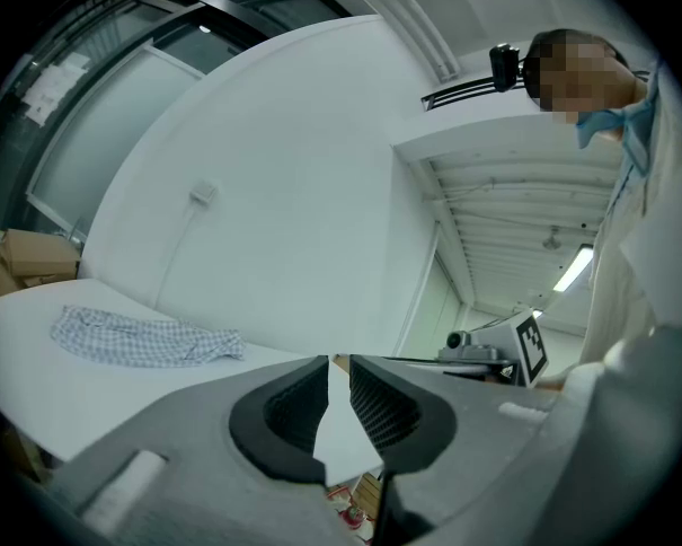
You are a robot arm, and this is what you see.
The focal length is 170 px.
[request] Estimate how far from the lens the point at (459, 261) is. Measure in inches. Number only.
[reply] 103.5
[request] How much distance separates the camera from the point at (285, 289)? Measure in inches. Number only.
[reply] 33.3
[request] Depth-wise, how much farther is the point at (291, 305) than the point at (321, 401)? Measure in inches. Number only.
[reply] 30.8
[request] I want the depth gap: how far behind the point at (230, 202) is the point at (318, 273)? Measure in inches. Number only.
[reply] 13.4
